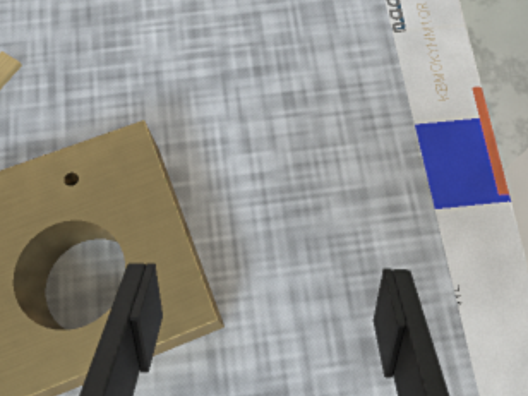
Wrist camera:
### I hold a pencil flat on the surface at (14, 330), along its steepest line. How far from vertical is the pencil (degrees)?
Roughly 90 deg.

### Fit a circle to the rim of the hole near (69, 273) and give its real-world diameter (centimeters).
Roughly 4.0 cm.

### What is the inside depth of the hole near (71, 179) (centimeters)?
Roughly 0.8 cm.

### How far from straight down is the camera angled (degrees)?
Roughly 19 deg.

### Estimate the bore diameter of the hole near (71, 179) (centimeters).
Roughly 0.6 cm.

